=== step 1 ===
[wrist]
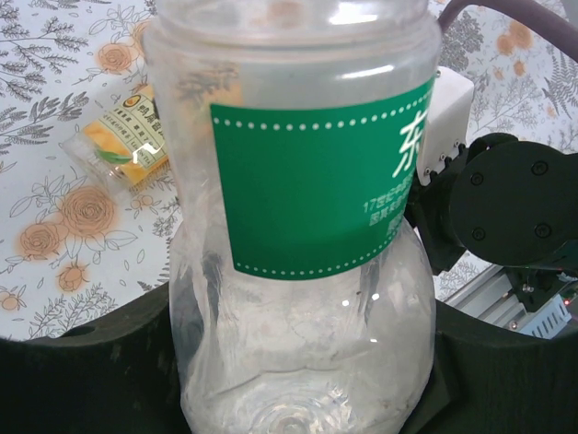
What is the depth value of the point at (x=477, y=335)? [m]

0.070 m

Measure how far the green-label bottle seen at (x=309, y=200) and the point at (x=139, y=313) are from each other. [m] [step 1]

0.049 m

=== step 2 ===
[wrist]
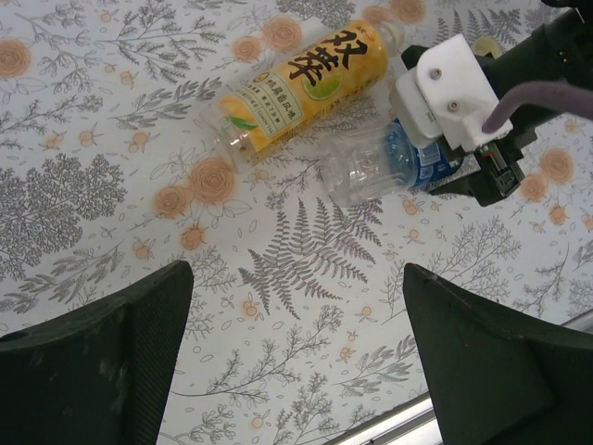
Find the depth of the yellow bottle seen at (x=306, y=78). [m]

0.302 m

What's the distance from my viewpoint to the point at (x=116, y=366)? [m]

0.086 m

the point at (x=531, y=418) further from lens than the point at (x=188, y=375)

no

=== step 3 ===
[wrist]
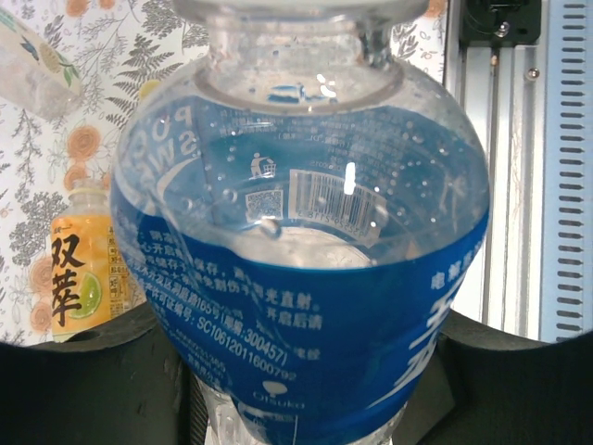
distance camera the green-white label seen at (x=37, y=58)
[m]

0.342 m

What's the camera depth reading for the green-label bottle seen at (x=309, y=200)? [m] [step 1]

0.066 m

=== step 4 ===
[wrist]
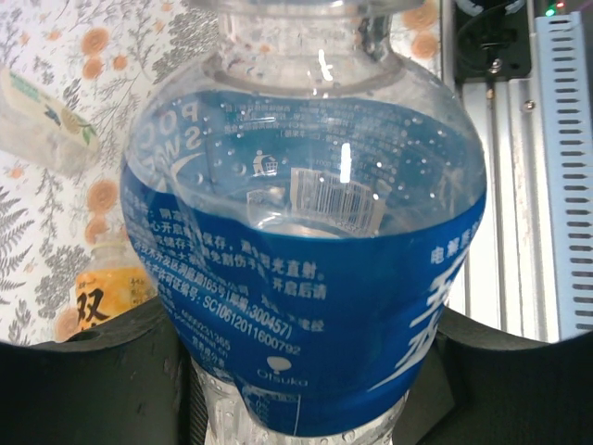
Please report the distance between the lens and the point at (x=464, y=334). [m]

0.076 m

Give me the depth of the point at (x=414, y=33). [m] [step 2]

0.397 m

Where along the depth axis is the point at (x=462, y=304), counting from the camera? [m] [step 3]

0.315 m

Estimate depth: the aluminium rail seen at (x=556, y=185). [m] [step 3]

0.320 m

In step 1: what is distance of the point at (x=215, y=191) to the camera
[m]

0.070 m

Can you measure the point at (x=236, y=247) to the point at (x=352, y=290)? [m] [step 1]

0.028 m

